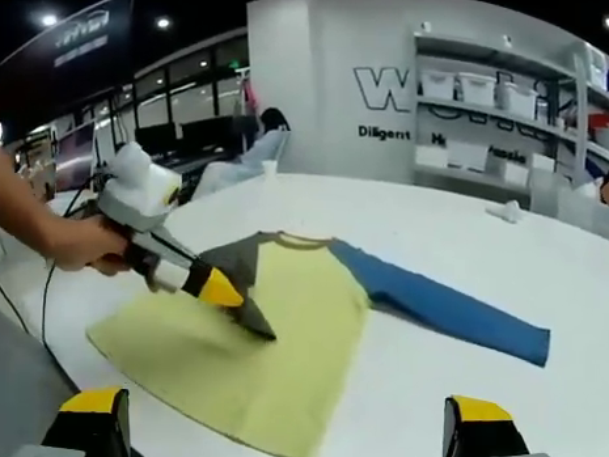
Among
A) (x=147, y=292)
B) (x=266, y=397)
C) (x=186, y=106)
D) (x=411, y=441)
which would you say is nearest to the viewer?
(x=411, y=441)

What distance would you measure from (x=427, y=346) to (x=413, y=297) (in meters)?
0.093

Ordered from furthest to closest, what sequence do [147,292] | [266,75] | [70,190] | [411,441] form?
[266,75]
[70,190]
[147,292]
[411,441]

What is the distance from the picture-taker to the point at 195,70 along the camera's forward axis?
11.452 ft

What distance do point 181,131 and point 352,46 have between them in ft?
8.914

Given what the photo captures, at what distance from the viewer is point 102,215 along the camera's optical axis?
0.224 m

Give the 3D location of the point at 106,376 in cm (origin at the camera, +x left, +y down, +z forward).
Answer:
(24.1, 17.3, 23.7)

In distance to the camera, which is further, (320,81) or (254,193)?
(320,81)

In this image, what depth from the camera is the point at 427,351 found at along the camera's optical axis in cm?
29.0

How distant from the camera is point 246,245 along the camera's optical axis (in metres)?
0.556

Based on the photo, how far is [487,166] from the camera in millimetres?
2061

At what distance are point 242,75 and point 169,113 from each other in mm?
2071

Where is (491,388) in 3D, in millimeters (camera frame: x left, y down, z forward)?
(-221, 168, 223)

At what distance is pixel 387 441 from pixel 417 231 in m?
0.533

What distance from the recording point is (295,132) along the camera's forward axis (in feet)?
8.769

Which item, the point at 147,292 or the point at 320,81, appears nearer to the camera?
the point at 147,292

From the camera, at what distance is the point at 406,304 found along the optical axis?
1.174 feet

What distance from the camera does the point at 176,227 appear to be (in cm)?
70.2

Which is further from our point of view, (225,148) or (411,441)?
(225,148)

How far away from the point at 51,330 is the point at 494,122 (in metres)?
3.106

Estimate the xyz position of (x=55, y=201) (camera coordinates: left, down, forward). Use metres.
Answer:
(0.846, -0.138, 0.668)

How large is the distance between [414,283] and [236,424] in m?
0.338

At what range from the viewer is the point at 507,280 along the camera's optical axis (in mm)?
427
